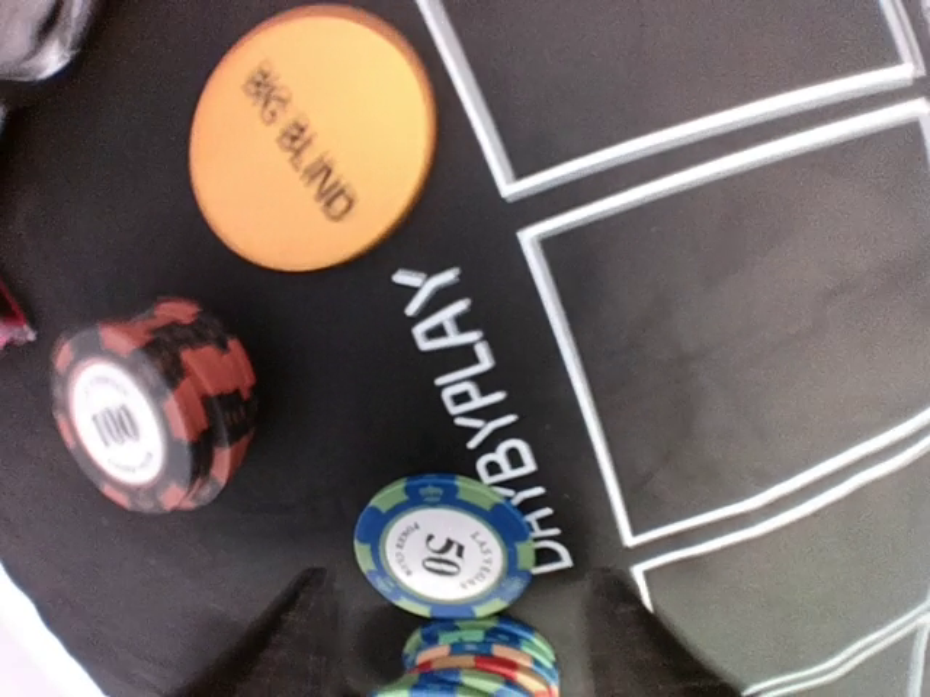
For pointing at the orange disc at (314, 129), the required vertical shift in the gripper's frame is up.
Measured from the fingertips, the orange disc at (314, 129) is 95 millimeters away.
